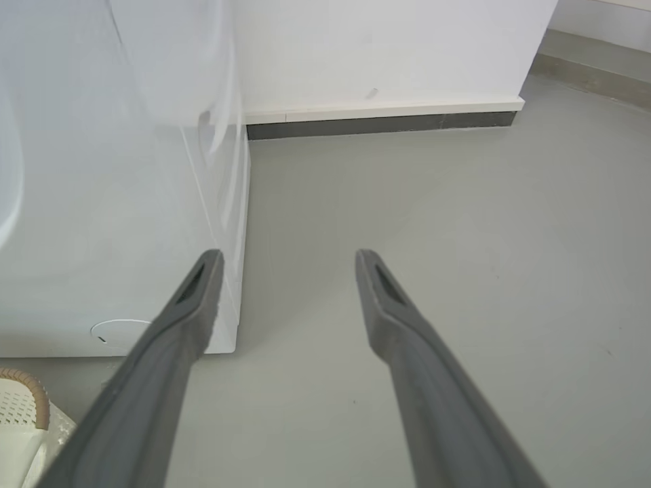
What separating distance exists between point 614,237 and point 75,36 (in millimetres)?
863

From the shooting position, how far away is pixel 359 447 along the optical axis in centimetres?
42.5

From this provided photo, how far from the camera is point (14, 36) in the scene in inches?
5.73

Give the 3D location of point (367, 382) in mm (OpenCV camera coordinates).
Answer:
(58, 195, 481)

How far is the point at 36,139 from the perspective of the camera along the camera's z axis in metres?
0.187

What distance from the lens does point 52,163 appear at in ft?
0.663

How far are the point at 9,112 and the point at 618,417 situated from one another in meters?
0.710

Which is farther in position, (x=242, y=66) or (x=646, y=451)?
(x=242, y=66)

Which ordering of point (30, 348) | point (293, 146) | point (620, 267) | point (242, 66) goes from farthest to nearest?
1. point (293, 146)
2. point (242, 66)
3. point (620, 267)
4. point (30, 348)

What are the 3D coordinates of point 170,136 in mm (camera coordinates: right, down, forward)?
(-113, -79, 232)

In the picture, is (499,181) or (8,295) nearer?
(8,295)

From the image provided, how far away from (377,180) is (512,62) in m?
0.415

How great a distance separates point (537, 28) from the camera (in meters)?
0.749

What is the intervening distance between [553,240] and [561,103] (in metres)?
0.603

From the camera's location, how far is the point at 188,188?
0.893 feet

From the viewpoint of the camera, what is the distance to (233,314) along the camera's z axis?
1.551 feet

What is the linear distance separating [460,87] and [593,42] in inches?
30.62

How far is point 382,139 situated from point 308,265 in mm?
453

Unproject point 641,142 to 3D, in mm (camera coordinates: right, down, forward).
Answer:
(802, -259, 910)

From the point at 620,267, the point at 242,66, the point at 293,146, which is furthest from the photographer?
the point at 293,146

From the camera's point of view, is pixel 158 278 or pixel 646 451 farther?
pixel 646 451

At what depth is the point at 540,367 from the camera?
0.506m

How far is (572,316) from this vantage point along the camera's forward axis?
56.5 cm
